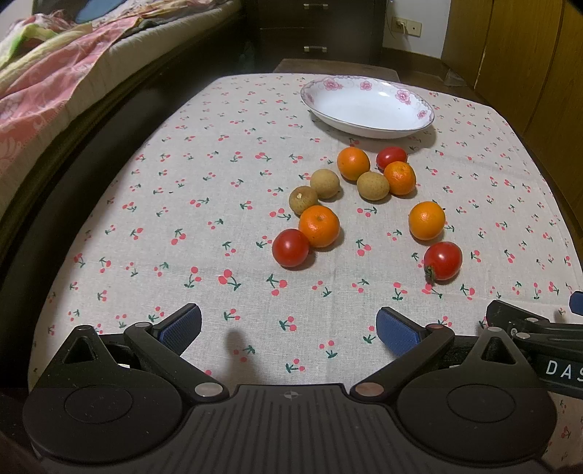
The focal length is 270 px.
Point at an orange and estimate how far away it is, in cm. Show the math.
Position in the image: (319, 224)
Opposite edges: (307, 209), (332, 242)
Span in the image = sqrt((332 - 307)**2 + (242 - 209)**2) = 41 px
Actual span ~ 3.4 cm
Depth = focal length * actual span / span in the image = 270 * 3.4 / 41 = 22.4 cm
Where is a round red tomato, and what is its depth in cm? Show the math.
Position in the image: (290, 247)
Opposite edges: (277, 261), (304, 234)
Span in the image = sqrt((304 - 277)**2 + (261 - 234)**2) = 38 px
Actual span ~ 2.8 cm
Depth = focal length * actual span / span in the image = 270 * 2.8 / 38 = 19.9 cm
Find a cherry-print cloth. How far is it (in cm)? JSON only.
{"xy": [187, 222], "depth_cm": 24.3}
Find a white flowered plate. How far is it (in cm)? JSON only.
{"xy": [369, 107], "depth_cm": 36.3}
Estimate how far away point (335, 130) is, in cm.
32.9
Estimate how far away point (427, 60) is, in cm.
115.1
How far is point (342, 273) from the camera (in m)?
0.211
